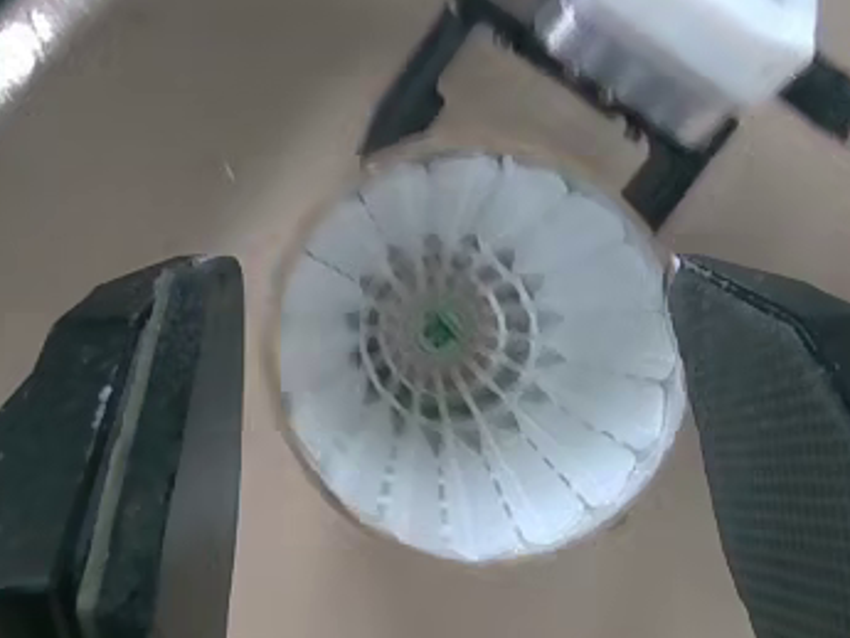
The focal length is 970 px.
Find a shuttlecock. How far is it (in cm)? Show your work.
Pixel: (476, 348)
Edges: (443, 154), (509, 558)
Apparent size = √((509 − 443)² + (558 − 154)²) = 409 px
Physical size ≈ 7.1 cm
Distance from the camera = focal length × physical size / apparent size = 970 × 7.1 / 409 = 16.8 cm
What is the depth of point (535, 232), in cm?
17.6
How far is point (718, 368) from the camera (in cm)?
9.1
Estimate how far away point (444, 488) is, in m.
0.17
